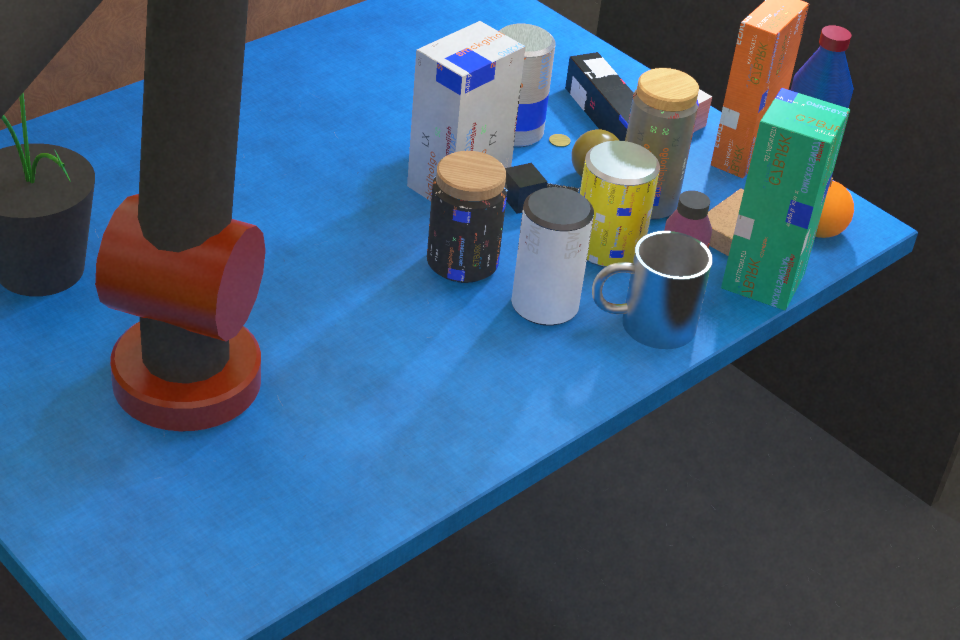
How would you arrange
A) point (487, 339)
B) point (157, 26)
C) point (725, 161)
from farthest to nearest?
point (725, 161) > point (487, 339) > point (157, 26)

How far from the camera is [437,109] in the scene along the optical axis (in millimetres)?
1606

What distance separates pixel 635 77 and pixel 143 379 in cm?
78.0

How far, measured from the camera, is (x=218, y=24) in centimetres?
121.6

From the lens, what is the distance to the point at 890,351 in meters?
2.20

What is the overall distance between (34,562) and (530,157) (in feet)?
2.42

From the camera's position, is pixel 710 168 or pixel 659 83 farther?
pixel 710 168

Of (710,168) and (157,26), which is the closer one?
(157,26)

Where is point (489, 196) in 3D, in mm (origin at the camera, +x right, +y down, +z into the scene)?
(9, -117, 1516)

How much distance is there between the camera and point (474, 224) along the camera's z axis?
5.013 feet

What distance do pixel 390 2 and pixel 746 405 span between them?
2.726 feet

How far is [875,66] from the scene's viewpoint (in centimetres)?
203.2

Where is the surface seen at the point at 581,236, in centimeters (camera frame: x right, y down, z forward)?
(9.4, -7.7, 147.8)

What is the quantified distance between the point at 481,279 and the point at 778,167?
306 mm

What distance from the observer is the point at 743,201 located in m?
1.54

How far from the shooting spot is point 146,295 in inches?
51.79

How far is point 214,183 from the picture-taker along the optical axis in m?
1.28
